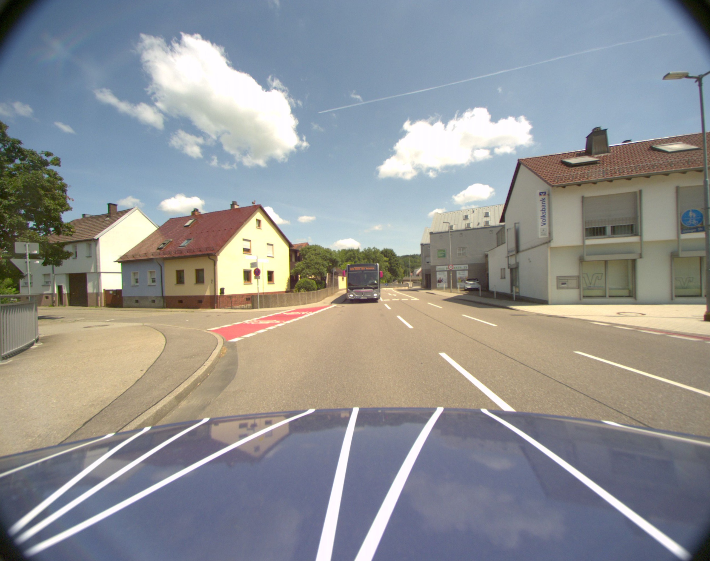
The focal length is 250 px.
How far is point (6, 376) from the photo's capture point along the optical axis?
14.8 ft

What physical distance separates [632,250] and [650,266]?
102 centimetres

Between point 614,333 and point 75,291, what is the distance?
42646 mm

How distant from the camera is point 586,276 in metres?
12.9

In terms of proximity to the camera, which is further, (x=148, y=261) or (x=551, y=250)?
(x=148, y=261)

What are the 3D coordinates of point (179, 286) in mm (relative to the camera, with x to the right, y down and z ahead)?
(-14765, 312, 20858)

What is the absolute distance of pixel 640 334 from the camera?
7.23m

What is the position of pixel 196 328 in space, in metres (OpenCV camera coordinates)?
(-6.67, 1.90, 10.39)

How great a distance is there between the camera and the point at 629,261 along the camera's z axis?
11797 millimetres

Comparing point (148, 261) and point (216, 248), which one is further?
point (148, 261)

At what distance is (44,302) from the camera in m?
28.9

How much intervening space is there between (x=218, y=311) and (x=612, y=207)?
24.4 metres

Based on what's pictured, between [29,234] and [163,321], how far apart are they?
7148mm

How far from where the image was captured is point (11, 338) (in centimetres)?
528

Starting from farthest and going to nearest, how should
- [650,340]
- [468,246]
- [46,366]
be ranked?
1. [468,246]
2. [650,340]
3. [46,366]

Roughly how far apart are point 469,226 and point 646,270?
2569 cm

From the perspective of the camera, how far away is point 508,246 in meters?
19.7

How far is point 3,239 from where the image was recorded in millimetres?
12117

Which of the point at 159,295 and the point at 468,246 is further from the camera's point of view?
the point at 468,246

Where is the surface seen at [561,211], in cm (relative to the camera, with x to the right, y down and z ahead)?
(1030, -363, 1252)

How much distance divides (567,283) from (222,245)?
2259 centimetres

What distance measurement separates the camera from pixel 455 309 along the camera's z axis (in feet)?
46.2

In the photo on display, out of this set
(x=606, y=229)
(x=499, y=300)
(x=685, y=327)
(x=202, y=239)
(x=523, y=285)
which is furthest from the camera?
(x=202, y=239)
